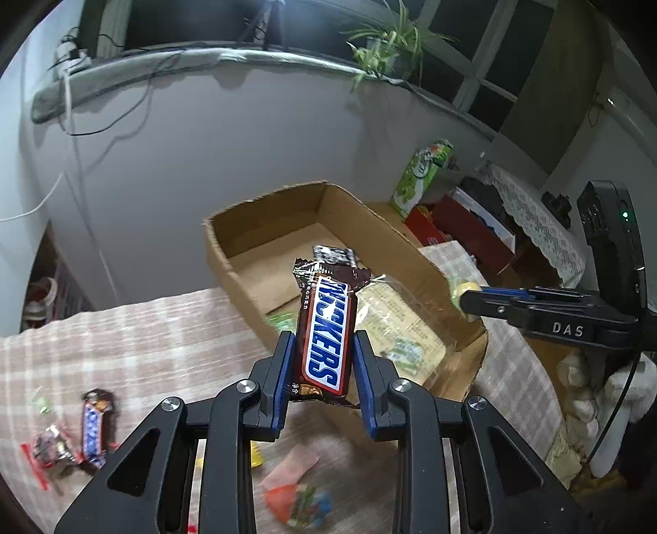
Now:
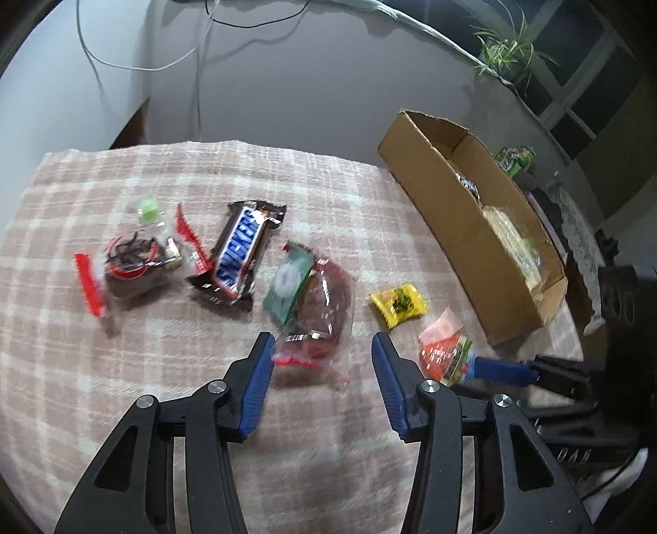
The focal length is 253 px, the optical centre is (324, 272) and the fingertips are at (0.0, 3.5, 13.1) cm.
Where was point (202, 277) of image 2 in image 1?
[83, 463]
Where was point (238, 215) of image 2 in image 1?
[84, 414]
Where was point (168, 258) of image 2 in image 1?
[61, 455]
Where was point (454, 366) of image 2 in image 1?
[297, 510]
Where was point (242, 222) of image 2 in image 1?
[88, 420]
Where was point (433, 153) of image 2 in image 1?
[228, 275]
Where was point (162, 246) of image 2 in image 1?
[55, 446]
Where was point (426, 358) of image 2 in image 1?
[270, 503]
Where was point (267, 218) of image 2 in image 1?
[103, 410]
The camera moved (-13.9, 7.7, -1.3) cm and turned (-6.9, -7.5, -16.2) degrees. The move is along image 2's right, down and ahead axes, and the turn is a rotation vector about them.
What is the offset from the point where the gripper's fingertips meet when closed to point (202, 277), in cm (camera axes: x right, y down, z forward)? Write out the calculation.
Same point in image 1: (83, 463)
Lens distortion: too large to triangulate
Depth by eye ~ 13.0 cm
Right of the camera ~ -6.8 cm
Down from the camera ~ 0.3 cm
Offset = (right, down, depth) - fingertips = (-6.8, 0.3, 13.0) - (0.0, 3.5, 13.1) = (-6.8, -3.2, -0.1) cm
Between the fingers? no
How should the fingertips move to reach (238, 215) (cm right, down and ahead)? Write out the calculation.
Same point in image 1: (84, 414)
Lens distortion: too large to triangulate
Depth by eye ~ 15.0 cm
Right of the camera ~ -5.4 cm
Down from the camera ~ -3.6 cm
Offset = (right, down, depth) - fingertips = (-5.4, -3.6, 15.0) - (0.0, 3.5, 13.1) = (-5.4, -7.1, 1.9) cm
Between the fingers? no
